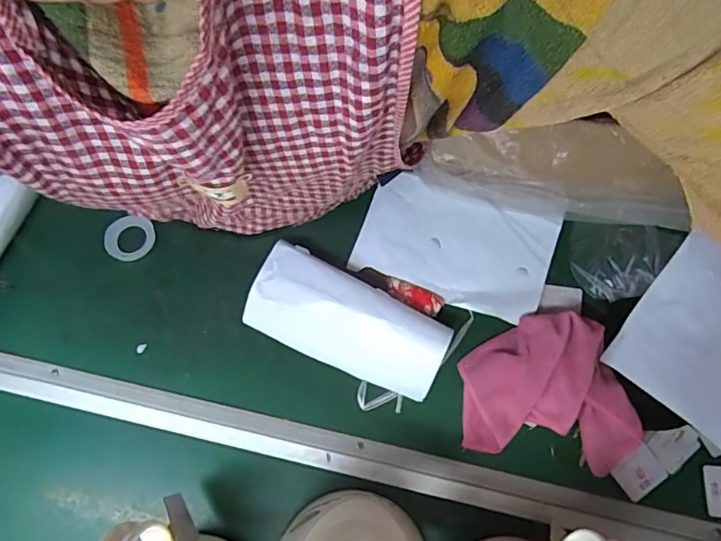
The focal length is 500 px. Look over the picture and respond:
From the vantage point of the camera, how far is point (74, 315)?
60.6 centimetres

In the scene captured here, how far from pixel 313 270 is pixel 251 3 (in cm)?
37.2

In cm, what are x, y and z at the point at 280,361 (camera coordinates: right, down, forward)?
(-9.4, 10.6, 58.7)

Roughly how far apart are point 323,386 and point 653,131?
0.442 metres

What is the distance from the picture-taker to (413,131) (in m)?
0.324

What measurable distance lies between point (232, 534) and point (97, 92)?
475 millimetres

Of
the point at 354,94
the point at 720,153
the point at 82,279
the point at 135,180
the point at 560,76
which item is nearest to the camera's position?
the point at 720,153

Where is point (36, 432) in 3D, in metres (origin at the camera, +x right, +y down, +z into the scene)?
(-0.366, 0.183, 0.564)

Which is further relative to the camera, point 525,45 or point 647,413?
point 647,413

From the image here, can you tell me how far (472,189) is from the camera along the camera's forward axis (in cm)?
58.6

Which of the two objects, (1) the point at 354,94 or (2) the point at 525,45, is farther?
(1) the point at 354,94

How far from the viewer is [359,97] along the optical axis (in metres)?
0.273

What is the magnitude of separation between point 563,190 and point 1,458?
0.689 m

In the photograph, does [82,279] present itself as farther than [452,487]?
Yes

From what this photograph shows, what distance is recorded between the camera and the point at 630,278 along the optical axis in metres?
0.597

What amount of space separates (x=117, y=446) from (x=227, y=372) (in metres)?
0.147

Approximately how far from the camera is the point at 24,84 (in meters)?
0.233

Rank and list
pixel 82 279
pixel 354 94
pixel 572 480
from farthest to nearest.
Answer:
1. pixel 82 279
2. pixel 572 480
3. pixel 354 94

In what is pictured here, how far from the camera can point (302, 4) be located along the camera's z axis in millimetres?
226

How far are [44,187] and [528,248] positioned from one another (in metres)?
0.493

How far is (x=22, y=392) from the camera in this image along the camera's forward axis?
0.563 metres

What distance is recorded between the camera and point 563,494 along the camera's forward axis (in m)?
0.536

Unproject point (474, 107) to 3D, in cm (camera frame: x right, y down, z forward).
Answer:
(6.7, -9.5, 29.2)
